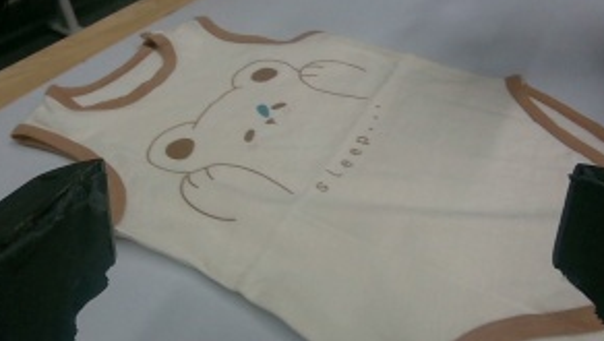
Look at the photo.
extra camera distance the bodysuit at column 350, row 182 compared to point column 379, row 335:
0.074 metres
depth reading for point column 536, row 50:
0.418 metres
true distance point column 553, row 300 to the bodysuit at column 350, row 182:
0.130 metres
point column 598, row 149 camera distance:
0.316 metres
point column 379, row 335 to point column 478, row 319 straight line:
0.051 metres
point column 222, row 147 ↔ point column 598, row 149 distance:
0.265 metres
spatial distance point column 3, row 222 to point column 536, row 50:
0.456 metres
